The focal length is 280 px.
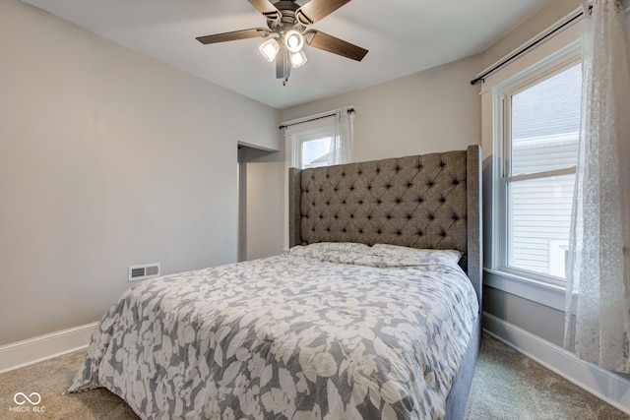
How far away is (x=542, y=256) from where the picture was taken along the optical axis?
6.53ft

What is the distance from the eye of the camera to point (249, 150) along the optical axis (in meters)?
4.14

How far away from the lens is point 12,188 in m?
1.86

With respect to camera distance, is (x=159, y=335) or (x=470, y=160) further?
(x=470, y=160)

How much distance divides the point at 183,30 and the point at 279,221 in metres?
2.27

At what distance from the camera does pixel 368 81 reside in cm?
294

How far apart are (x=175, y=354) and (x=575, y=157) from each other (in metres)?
2.53

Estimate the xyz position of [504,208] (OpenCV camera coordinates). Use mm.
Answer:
(1535, -16, 2256)

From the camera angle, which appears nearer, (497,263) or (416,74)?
(497,263)

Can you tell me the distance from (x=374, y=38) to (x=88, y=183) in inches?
100

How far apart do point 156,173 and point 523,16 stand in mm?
3179

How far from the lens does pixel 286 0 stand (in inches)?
62.2

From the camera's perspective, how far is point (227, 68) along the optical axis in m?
2.71

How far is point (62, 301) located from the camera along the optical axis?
207 cm

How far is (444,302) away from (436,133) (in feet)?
6.19

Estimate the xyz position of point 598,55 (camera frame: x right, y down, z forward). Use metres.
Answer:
(1.46, -0.79, 1.43)

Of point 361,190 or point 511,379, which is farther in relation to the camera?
point 361,190

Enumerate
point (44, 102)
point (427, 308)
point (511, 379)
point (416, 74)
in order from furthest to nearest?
1. point (416, 74)
2. point (44, 102)
3. point (511, 379)
4. point (427, 308)

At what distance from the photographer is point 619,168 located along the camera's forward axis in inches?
53.2

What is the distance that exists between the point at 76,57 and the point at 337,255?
2.54 m

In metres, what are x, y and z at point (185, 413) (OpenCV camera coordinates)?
(-0.49, 0.78, 1.06)

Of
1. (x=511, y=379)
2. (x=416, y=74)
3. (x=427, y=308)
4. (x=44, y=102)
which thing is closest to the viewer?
(x=427, y=308)

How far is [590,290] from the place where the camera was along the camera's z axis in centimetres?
143
